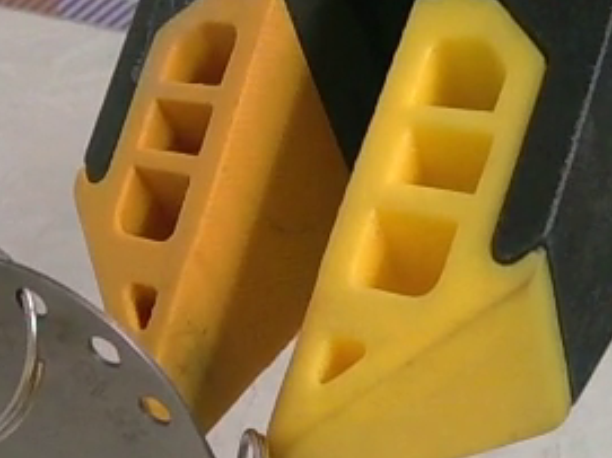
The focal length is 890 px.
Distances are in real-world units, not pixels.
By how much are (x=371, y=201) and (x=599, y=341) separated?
0.038 m

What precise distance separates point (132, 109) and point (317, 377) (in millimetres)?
52

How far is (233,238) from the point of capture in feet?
0.408

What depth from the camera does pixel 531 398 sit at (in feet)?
0.355

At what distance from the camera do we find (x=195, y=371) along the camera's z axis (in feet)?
0.394

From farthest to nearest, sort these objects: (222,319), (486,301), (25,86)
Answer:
(25,86)
(222,319)
(486,301)

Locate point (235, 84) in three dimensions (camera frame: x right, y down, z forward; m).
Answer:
(-0.010, -0.020, 0.123)

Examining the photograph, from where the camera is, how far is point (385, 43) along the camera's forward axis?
0.153 m

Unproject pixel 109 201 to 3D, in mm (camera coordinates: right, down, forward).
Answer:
(-28, -4, 126)

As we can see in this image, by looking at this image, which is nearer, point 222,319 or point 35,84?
point 222,319

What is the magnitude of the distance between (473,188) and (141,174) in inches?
1.87

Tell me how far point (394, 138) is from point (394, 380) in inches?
1.15

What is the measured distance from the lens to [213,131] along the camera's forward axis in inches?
4.82

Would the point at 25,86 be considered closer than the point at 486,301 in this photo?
No

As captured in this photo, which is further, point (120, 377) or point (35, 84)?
point (35, 84)

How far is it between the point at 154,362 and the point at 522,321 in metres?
0.043

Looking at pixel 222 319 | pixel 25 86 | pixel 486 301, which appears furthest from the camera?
pixel 25 86

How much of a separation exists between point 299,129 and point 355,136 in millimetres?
18

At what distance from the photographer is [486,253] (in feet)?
0.322

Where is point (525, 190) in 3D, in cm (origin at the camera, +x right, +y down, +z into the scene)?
(2.4, -0.4, 9.8)

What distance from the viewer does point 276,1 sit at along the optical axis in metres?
0.126

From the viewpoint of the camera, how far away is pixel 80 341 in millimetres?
105

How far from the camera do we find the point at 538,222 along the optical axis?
9.6cm
